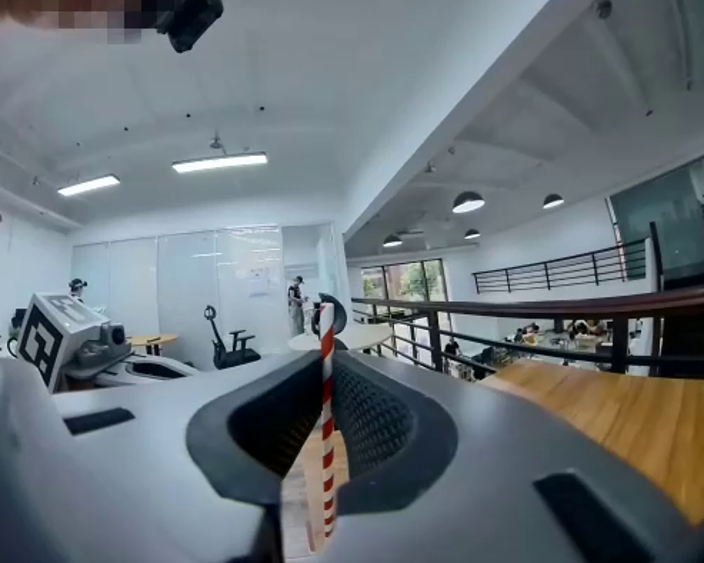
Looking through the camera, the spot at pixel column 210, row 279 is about 324.1 centimeters away.
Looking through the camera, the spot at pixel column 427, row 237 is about 609.7 centimeters away.
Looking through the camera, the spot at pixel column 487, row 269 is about 746.2 centimeters away.
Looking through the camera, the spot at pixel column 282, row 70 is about 178.7 centimeters away.
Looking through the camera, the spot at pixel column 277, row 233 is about 356.1 centimeters away.
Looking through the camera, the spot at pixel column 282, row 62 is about 166.7 centimeters away.
